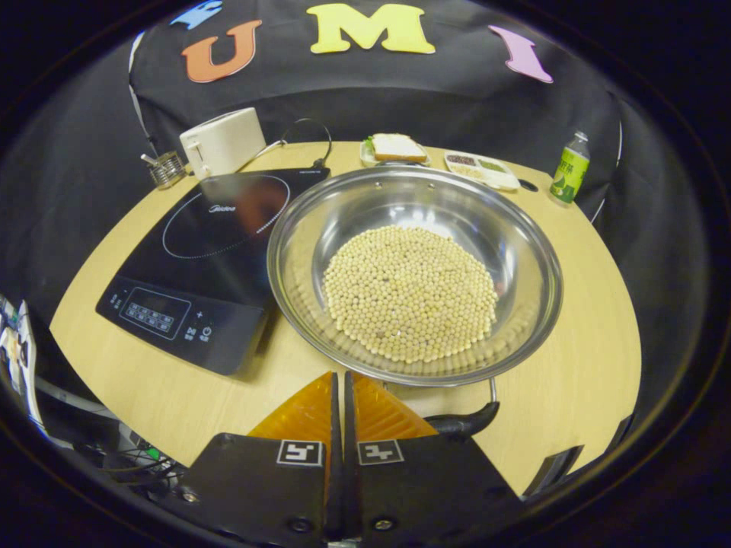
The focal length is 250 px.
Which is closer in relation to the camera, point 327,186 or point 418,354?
point 418,354

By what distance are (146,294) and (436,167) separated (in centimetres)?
56.6

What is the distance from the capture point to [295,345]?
0.714ft

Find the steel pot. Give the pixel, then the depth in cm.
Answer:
[416, 270], 25.7 cm

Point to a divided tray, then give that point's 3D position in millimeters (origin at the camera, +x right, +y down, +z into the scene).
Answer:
(480, 169), at (253, -252, 441)

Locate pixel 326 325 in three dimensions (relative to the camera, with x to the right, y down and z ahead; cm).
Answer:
(-3.3, 5.0, 20.5)

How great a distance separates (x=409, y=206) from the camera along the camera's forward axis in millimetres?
305

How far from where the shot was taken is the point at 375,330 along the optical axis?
0.694 ft

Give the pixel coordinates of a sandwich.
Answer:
(393, 148)

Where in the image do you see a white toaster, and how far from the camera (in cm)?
(221, 142), 38.6 cm

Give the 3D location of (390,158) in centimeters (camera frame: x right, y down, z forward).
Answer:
(5.6, -26.3, 44.6)

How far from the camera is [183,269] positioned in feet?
0.711

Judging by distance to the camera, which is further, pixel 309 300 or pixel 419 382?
pixel 309 300

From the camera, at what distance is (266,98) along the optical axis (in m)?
0.535

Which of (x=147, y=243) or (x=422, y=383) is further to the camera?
(x=147, y=243)

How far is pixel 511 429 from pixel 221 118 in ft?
2.551

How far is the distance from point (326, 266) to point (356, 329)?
0.281ft

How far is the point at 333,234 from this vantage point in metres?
0.279

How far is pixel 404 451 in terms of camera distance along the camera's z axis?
6.1 cm

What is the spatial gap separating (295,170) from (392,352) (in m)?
0.347

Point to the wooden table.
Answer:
(580,304)

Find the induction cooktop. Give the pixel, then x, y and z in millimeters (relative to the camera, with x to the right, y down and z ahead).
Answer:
(202, 251), at (-184, -31, 235)

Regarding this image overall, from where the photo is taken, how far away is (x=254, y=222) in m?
0.267
